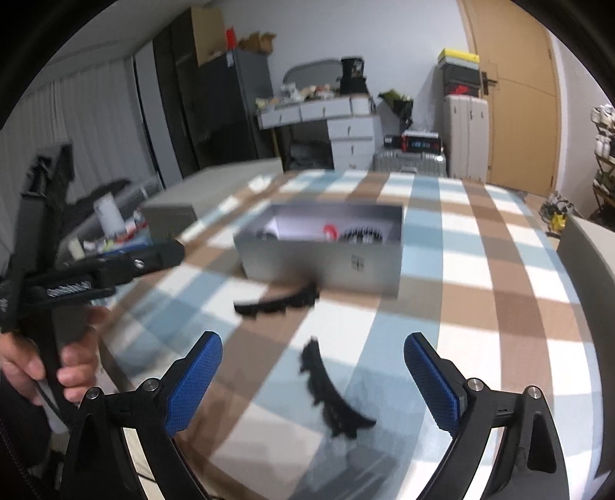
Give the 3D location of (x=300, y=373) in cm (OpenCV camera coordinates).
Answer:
(-1.2, 8.7, 18.1)

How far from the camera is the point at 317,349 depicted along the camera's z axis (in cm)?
18.7

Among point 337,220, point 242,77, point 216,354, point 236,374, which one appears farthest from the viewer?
point 242,77

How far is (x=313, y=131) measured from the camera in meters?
1.974

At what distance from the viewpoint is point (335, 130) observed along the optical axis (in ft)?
5.001

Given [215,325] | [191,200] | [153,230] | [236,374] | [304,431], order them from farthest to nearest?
[153,230]
[191,200]
[215,325]
[236,374]
[304,431]

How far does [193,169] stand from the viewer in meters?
2.358

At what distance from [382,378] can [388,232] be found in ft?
0.614

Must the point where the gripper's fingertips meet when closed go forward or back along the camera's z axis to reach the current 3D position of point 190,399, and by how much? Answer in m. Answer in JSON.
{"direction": "back", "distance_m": 0.059}

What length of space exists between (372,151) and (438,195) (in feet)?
4.288

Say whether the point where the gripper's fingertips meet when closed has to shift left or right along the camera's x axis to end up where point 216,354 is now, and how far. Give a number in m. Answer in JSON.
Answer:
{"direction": "left", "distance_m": 0.047}

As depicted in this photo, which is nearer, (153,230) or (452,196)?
(452,196)

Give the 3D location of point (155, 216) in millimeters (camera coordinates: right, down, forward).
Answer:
(-508, -163, 623)

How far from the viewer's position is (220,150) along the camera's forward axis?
2.013m

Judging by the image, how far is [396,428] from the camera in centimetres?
13.0

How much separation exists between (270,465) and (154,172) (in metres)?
3.574

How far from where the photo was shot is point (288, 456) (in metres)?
0.124

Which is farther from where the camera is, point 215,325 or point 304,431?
point 215,325

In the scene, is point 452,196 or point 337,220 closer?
point 337,220

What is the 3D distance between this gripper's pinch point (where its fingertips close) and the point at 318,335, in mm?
86

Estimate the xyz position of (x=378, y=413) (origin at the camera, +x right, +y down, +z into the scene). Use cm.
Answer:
(4.6, 10.5, 14.3)

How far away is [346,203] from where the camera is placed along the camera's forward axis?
0.289 metres

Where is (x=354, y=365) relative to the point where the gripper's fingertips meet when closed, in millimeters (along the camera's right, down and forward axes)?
(32, 43, 50)

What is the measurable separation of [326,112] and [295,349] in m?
1.723

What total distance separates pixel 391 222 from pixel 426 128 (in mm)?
1596

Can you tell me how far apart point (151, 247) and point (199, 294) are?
0.556 feet

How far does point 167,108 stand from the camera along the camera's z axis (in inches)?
74.87
